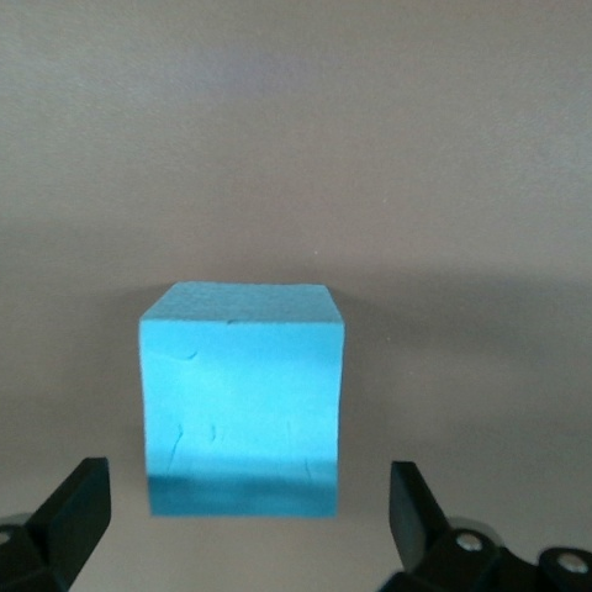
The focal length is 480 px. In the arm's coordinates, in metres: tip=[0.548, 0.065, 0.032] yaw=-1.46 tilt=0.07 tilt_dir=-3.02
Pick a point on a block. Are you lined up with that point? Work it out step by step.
Block: pixel (242, 358)
Spot straight below the gripper: (254, 471)
Offset right in the image ≈ -0.001 m
Offset up in the image ≈ 0.047 m
Image right, in the arm's axes = (cos(yaw), sin(yaw)) = (cos(-1.46), sin(-1.46)) = (0.111, -0.994)
Image up, in the arm's axes = (-sin(yaw), cos(yaw)) = (0.994, 0.111)
Move = offset right * image right + offset up * image up = -0.001 * (0.111, -0.994) + 0.047 * (0.994, 0.111) = (0.047, 0.006) m
Target = tip + move = (0.548, 0.065) + (0.047, 0.006) = (0.595, 0.071) m
Distance to move = sqrt(0.047^2 + 0.006^2) = 0.047 m
Lined up (within 0.02 m)? 0.047 >= 0.02, so no
